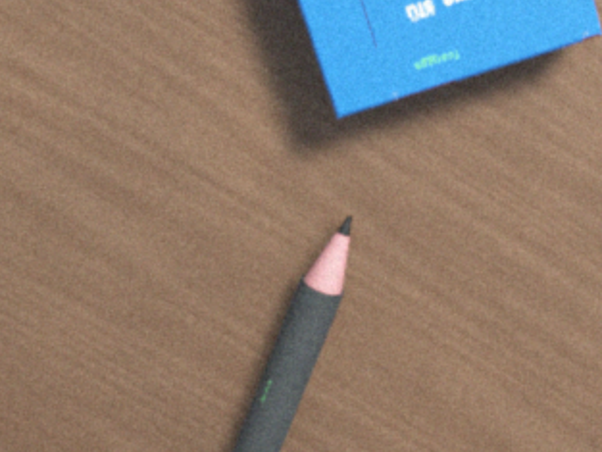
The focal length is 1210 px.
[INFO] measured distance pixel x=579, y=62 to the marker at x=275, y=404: 13 cm
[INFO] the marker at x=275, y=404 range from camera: 35 cm
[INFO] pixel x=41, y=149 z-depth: 35 cm
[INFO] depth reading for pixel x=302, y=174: 34 cm
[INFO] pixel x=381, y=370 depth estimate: 36 cm
